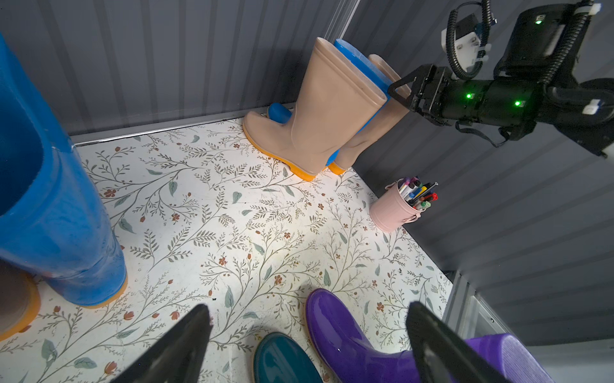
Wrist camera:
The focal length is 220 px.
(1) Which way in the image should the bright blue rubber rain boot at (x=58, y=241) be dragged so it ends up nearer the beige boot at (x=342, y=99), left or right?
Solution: right
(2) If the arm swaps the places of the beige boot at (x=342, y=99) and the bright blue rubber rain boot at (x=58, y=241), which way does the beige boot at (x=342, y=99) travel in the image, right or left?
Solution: left
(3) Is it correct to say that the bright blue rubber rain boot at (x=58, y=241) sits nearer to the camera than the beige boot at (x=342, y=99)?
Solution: yes
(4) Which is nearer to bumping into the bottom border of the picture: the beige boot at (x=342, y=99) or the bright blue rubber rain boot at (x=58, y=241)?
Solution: the bright blue rubber rain boot
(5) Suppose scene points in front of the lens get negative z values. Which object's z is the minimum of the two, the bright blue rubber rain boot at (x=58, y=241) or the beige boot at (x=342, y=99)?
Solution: the beige boot
